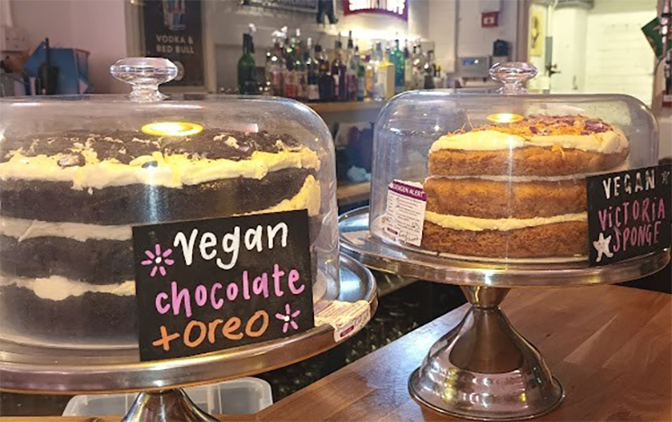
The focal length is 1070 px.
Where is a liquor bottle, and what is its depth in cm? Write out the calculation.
Location: (352, 68)
Endpoints: (351, 31), (352, 100)
Size in the image = sqrt((352 - 351)**2 + (100 - 31)**2) = 69 px
Physical size ~ 31.4 cm
Distance from the camera = focal length * physical size / size in the image = 1070 * 31.4 / 69 = 486.9 cm
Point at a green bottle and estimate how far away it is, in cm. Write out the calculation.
Location: (247, 68)
Endpoints: (246, 33), (247, 94)
Size in the image = sqrt((247 - 246)**2 + (94 - 33)**2) = 61 px
Physical size ~ 24.9 cm
Distance from the camera = focal length * physical size / size in the image = 1070 * 24.9 / 61 = 436.8 cm
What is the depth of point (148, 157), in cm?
211.8
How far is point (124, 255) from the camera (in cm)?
209.2
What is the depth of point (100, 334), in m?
2.088
